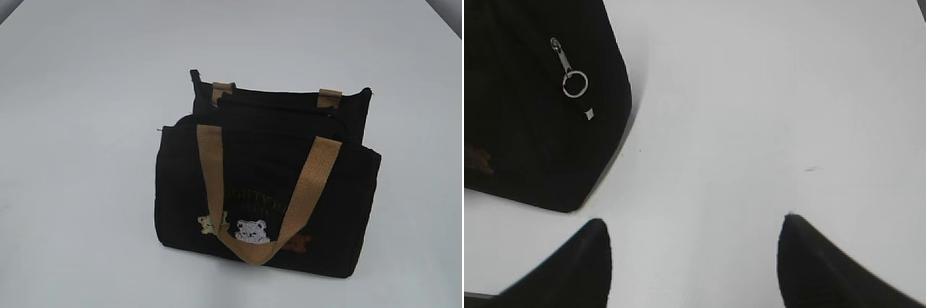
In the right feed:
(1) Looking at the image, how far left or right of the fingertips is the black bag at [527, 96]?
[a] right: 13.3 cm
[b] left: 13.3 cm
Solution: b
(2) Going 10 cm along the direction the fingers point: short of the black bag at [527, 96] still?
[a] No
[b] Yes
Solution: b
